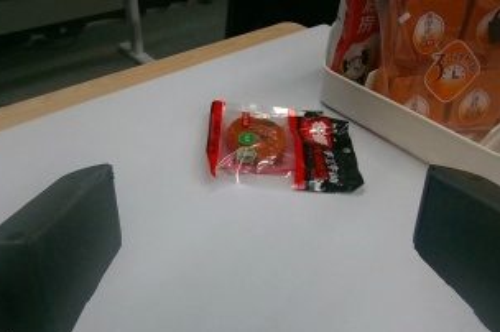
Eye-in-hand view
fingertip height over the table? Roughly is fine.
16 cm
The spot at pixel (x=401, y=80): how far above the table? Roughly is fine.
7 cm
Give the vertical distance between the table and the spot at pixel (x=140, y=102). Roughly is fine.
0 cm
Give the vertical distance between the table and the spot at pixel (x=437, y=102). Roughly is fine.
5 cm
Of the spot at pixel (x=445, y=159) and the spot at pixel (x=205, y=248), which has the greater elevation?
the spot at pixel (x=445, y=159)
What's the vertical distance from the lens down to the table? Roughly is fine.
23 cm
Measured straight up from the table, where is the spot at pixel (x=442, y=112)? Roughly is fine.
4 cm
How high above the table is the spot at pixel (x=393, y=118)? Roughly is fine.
3 cm
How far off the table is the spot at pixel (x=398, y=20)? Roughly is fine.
12 cm
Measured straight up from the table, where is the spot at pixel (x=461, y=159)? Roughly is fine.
3 cm
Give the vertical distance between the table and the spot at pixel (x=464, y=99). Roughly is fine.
5 cm
